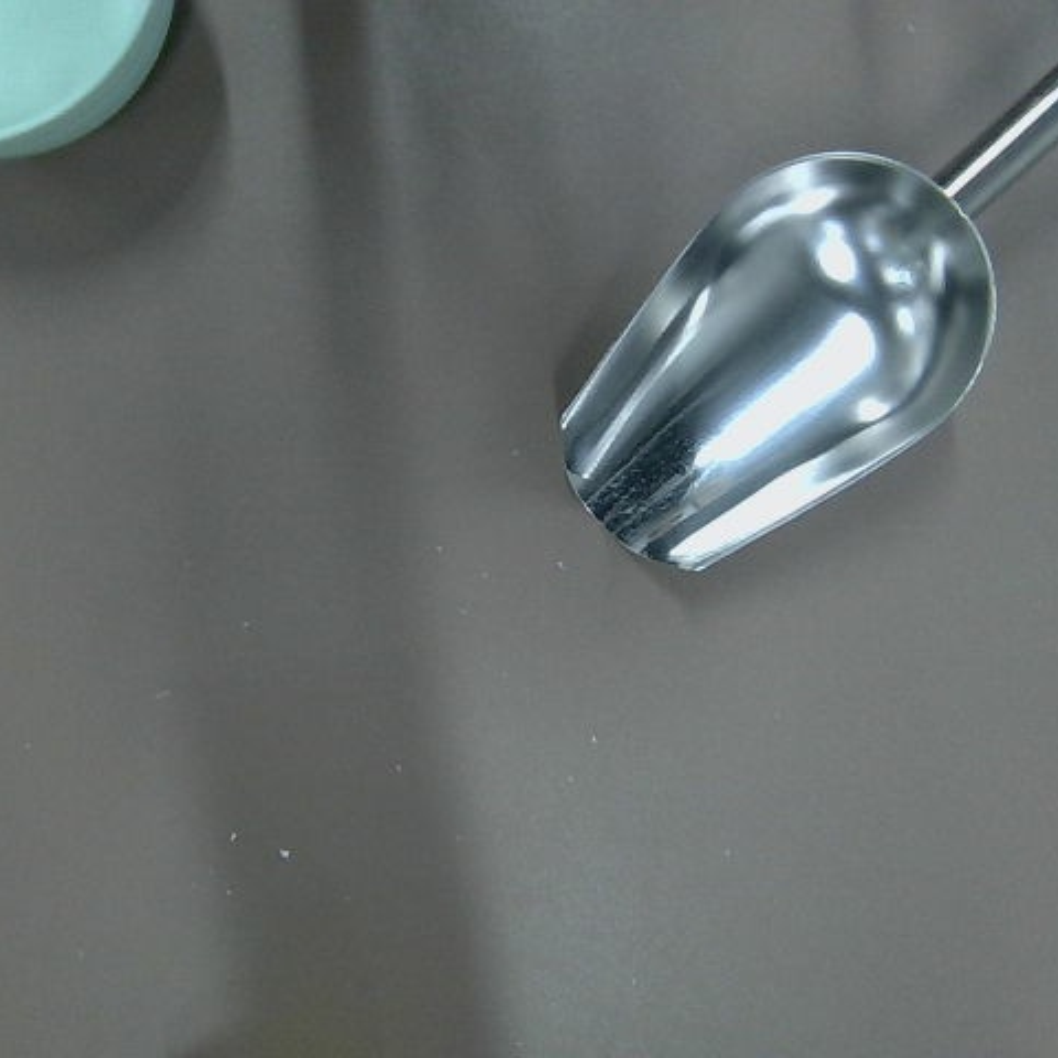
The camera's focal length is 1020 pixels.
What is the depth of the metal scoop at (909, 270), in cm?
31.9
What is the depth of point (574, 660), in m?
0.365
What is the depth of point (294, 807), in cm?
36.9
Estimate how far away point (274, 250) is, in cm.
36.8
